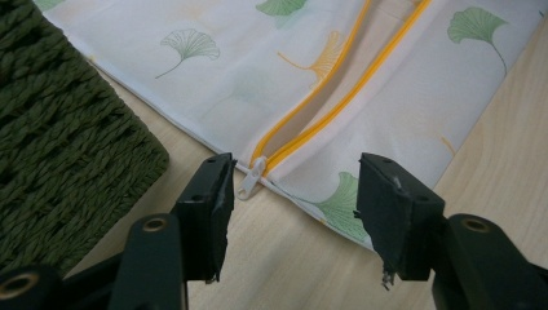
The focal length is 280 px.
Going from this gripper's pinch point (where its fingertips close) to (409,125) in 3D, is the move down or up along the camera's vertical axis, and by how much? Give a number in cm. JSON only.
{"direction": "up", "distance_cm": 2.7}

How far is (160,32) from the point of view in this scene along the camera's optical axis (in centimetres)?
25.0

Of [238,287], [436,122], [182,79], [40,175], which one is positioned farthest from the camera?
[182,79]

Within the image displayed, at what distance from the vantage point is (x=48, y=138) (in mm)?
109

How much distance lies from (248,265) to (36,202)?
0.099 meters

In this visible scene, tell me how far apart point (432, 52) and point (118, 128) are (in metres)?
0.219

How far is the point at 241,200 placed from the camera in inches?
6.51

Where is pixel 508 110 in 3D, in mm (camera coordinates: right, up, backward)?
(155, 30, -183)

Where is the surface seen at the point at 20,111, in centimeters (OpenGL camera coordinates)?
(-8.9, 1.5, -9.7)

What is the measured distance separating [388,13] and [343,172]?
16.1cm

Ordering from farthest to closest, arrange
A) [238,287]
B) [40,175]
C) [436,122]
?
[436,122] → [238,287] → [40,175]

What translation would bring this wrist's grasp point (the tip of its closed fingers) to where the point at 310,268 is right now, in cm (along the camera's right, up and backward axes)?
(0.9, -5.1, -3.1)

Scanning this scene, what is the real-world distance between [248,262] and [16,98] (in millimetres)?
119

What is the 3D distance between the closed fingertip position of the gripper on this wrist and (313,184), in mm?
55

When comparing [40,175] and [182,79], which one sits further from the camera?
[182,79]

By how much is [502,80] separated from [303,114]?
142 millimetres

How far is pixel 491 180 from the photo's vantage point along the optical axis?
161mm

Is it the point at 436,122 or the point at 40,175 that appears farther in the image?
the point at 436,122

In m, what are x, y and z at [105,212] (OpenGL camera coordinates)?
(-0.089, -0.030, -0.148)

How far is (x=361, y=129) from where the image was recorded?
182 mm

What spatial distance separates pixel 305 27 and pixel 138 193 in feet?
0.605

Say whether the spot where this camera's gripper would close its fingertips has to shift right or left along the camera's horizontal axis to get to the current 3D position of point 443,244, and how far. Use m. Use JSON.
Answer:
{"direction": "right", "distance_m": 0.031}

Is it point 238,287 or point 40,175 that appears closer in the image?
point 40,175

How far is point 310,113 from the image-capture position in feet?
0.631

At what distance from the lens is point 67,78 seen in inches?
4.14

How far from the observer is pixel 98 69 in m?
0.235

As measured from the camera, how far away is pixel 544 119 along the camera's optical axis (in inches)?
7.03
